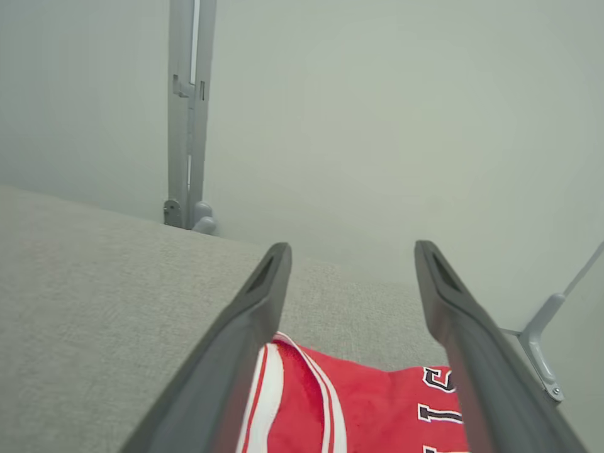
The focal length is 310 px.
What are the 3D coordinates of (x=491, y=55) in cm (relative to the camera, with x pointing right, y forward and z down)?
(35.5, 53.8, -32.4)

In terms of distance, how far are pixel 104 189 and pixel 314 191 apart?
476 millimetres

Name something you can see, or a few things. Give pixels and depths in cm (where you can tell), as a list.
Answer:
- jersey (373, 409): 25.0 cm
- floor bracket (539, 352)

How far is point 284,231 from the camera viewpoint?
2.523ft

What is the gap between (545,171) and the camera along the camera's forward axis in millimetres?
624

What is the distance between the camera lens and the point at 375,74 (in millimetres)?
581

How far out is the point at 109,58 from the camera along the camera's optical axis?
615 millimetres

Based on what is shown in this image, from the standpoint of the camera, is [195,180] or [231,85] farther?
[195,180]

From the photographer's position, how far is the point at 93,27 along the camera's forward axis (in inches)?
23.30

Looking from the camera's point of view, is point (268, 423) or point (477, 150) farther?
point (477, 150)

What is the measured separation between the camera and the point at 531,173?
0.63m

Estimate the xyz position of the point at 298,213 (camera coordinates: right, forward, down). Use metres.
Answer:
(-0.007, 0.741, -0.031)

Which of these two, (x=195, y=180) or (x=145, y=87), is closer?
(x=145, y=87)

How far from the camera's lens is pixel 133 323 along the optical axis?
0.29 metres

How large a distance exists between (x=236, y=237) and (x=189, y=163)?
0.20 meters

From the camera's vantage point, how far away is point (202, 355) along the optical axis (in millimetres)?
68

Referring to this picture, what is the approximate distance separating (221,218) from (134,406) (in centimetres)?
56.6

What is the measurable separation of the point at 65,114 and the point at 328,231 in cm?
60.2
